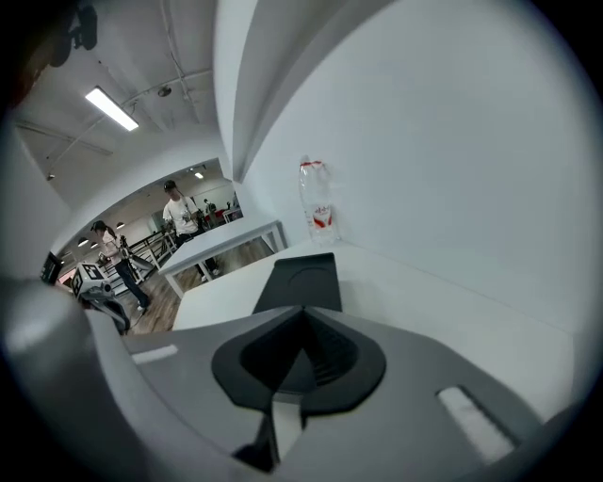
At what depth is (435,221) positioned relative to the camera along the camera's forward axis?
20.5 cm

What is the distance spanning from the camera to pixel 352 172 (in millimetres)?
343

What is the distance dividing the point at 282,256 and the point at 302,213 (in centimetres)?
28.8

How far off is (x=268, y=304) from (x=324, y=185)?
0.39 metres

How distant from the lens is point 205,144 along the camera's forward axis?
256.8 cm

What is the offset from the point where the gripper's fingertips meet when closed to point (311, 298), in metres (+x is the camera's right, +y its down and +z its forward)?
(0.018, 0.039, 0.098)

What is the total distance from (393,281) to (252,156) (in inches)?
57.55

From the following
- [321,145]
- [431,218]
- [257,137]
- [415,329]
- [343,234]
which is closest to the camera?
[415,329]

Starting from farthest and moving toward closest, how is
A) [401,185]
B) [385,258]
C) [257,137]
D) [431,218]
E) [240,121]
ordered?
[257,137] → [240,121] → [385,258] → [401,185] → [431,218]

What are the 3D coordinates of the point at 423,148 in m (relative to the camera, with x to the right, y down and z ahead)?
(0.202, -0.152, 0.174)

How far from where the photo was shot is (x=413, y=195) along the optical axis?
0.23 metres

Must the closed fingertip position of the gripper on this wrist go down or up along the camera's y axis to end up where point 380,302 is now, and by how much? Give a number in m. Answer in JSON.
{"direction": "down", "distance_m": 0.069}

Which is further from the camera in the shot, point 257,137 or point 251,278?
point 257,137

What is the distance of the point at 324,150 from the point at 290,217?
0.56m

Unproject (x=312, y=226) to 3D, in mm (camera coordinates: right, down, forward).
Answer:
(28, -39, 473)

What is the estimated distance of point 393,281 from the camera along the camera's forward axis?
0.881ft

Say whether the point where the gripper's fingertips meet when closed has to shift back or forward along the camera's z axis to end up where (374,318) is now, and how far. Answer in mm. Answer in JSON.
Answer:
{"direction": "forward", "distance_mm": 105}

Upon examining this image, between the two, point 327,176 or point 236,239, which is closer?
point 327,176

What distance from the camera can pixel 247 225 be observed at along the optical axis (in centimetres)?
123.0

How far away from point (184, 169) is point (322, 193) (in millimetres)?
3816

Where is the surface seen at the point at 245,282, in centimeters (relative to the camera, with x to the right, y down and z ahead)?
(-18.4, 14.1, 41.7)

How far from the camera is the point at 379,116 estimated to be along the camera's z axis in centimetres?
21.0

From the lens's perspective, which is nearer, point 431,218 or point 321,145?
point 431,218

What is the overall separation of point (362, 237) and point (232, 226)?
54.47 inches

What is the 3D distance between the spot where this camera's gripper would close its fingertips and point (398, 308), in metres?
0.22

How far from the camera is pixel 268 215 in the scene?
1459 millimetres

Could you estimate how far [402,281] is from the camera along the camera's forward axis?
0.26 m
